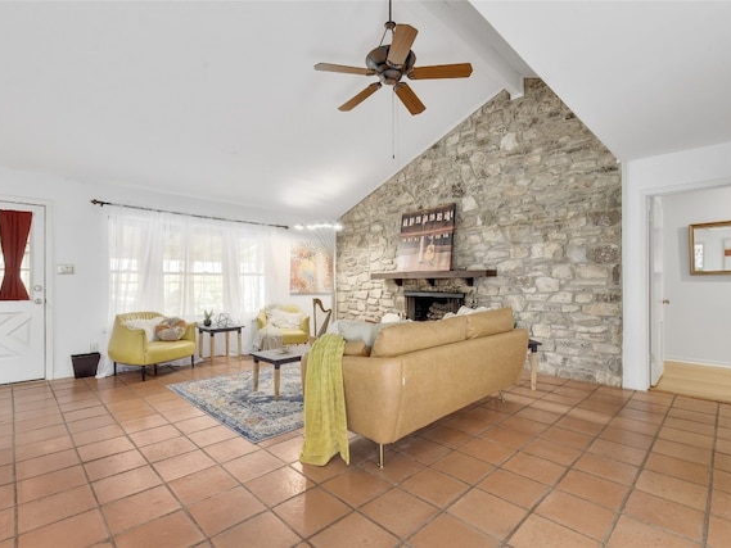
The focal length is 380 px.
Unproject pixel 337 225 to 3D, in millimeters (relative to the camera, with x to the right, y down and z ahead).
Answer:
(-450, -770, 6009)

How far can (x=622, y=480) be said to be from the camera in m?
2.31

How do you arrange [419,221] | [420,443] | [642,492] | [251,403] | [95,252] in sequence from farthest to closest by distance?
[419,221] → [95,252] → [251,403] → [420,443] → [642,492]

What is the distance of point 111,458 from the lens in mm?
2523

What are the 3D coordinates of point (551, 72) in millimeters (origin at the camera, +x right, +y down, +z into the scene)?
(1348, -1463, 2812)

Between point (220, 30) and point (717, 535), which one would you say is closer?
point (717, 535)

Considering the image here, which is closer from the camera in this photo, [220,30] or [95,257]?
[220,30]

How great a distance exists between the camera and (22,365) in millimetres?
4315

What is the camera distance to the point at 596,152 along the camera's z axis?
177 inches

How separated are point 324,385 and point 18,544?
5.31 feet

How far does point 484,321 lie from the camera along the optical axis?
3.29m

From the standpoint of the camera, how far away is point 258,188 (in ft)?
19.2

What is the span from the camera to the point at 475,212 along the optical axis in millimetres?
5529

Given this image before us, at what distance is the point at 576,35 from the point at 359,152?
359 centimetres

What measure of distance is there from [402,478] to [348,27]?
12.3 feet

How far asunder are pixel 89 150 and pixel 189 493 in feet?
13.0

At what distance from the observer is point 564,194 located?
15.5 ft

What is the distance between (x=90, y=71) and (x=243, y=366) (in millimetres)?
3656

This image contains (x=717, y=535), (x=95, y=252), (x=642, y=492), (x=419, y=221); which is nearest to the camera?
(x=717, y=535)

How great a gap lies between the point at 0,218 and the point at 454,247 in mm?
5653

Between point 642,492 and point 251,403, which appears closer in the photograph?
point 642,492

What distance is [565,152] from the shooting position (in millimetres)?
4694

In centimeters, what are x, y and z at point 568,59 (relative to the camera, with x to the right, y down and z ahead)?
(138, -146, 264)
